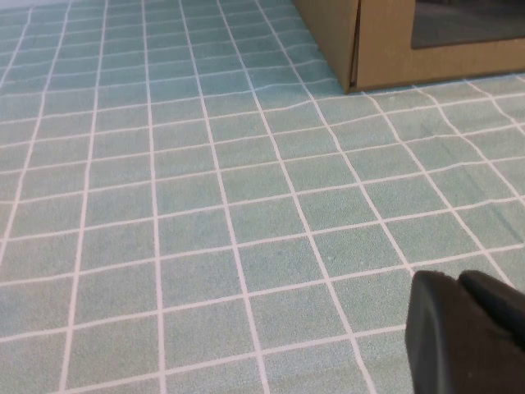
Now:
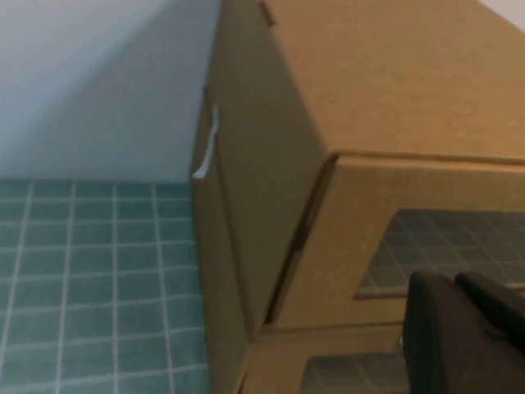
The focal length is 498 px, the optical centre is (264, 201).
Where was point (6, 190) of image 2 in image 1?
[122, 0]
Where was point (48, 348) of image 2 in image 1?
[184, 63]
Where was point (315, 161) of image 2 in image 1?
out of view
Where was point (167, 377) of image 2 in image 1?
[291, 68]
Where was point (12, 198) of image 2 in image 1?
[129, 3]
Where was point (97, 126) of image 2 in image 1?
out of view
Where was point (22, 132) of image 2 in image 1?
out of view
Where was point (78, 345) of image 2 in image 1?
[208, 60]
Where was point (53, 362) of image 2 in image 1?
[190, 69]
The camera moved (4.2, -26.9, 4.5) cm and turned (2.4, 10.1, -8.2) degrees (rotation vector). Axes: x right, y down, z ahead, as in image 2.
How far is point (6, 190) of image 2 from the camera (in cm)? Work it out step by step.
In image 1: (122, 0)
Lens distortion: small
With the camera's turn undone = (122, 0) rotated by (-2.4, -10.1, 8.2) degrees = (56, -13)
Parallax in y = -13 − 190 = -203 px
Pixels from centre = -13 − 201 = -214 px
Depth = (focal length × move down − pixels from centre × move ahead) / parallax = (498 × (-26.9) − (-214) × 4.5) / (-203) = (-13396.2 − (-963)) / (-203) = -12433.2 / (-203) = 61.2 cm
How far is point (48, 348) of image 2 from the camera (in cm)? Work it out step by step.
In image 1: (184, 63)
Lens distortion: small
With the camera's turn undone = (184, 63) rotated by (-2.4, -10.1, 8.2) degrees = (112, 63)
Parallax in y = 63 − 348 = -285 px
Pixels from centre = 63 − 201 = -138 px
Depth = (focal length × move down − pixels from centre × move ahead) / parallax = (498 × (-26.9) − (-138) × 4.5) / (-285) = (-13396.2 − (-621)) / (-285) = -12775.2 / (-285) = 44.8 cm
